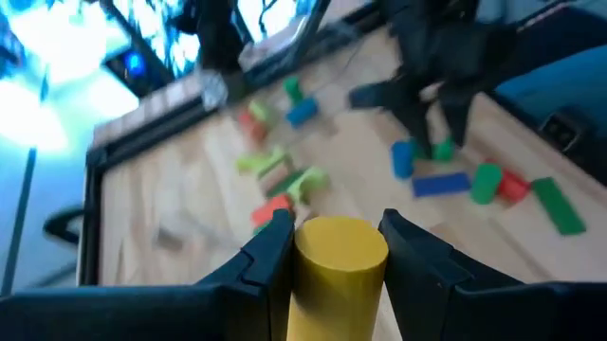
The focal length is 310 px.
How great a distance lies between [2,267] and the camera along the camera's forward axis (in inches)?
71.85

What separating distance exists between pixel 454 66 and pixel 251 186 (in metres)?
0.366

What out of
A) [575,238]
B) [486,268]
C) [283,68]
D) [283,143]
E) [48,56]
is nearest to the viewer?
[486,268]

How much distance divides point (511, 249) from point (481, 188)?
80mm

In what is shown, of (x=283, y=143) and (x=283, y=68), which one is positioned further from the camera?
(x=283, y=68)

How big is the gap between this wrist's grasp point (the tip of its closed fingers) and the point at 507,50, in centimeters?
26.4

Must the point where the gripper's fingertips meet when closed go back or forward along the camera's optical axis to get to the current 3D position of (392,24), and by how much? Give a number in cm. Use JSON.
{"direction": "forward", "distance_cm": 19.7}

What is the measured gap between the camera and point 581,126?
37.0 centimetres

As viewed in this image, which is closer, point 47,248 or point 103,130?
point 103,130

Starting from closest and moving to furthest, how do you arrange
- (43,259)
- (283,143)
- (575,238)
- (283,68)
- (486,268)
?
(486,268), (575,238), (283,143), (283,68), (43,259)

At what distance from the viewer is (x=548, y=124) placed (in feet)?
1.330

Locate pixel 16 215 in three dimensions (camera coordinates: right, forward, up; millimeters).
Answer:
(-1945, 2040, -282)

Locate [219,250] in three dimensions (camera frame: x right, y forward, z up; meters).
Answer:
(-0.138, 0.486, -0.122)

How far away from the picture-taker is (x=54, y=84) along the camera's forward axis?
2.862 metres

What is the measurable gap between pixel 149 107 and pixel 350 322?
2.609 ft

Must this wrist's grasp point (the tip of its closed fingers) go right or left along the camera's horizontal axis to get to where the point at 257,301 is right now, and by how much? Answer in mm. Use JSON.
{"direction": "left", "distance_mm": 19}

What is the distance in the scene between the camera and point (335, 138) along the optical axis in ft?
1.779

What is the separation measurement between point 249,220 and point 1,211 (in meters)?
2.619

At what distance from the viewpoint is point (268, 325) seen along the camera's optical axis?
2.49 inches

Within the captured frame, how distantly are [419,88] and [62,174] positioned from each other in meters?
2.596

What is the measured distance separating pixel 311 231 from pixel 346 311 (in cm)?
2.6

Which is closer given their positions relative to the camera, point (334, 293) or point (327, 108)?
point (334, 293)

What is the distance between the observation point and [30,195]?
6.929ft

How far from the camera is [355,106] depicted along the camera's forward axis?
303 mm

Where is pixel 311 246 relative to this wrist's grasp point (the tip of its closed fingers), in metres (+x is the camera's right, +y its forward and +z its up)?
(-0.009, -0.018, -0.003)

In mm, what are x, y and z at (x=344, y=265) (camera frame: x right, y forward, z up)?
(11, 85, -25)

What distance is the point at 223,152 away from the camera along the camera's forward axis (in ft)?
1.983
